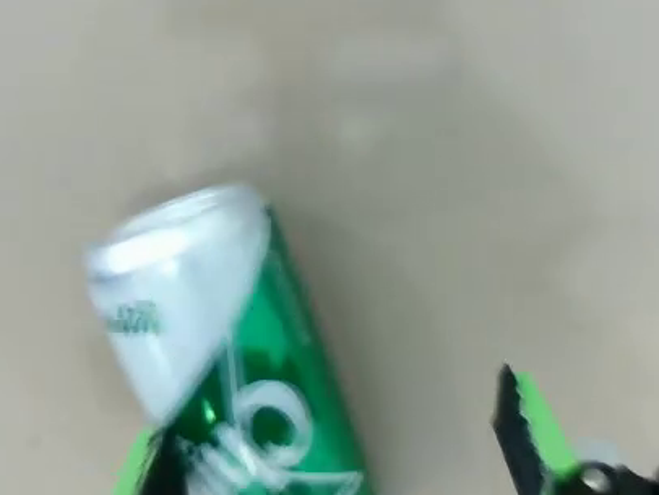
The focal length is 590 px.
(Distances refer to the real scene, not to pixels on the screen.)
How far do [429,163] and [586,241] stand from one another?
0.056m

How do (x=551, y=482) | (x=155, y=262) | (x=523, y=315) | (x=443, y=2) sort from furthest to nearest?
(x=523, y=315), (x=443, y=2), (x=155, y=262), (x=551, y=482)

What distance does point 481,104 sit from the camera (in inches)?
6.33

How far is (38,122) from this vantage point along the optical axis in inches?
6.35

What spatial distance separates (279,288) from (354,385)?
0.063 m

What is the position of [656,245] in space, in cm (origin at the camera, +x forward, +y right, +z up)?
(17.1, 10.6, 0.1)

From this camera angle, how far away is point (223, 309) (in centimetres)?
12.5

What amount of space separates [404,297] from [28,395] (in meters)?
0.135

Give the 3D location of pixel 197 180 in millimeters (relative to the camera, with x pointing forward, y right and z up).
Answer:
(166, -38, 19)

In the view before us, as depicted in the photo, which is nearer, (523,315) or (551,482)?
(551,482)

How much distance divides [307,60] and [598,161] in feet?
0.300

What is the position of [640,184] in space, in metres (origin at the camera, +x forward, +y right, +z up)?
(0.166, 0.097, 0.020)

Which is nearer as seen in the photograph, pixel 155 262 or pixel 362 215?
pixel 155 262

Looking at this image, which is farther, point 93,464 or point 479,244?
point 93,464

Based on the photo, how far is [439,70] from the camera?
0.158 meters

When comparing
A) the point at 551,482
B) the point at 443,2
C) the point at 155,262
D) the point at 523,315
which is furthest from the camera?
the point at 523,315

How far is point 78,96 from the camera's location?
0.523ft

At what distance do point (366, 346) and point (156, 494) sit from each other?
0.280 ft

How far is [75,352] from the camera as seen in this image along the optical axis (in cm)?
18.0

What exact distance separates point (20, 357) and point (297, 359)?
0.111 meters

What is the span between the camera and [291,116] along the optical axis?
161 mm

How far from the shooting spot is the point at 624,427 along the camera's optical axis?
188 mm

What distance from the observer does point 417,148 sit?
164 mm
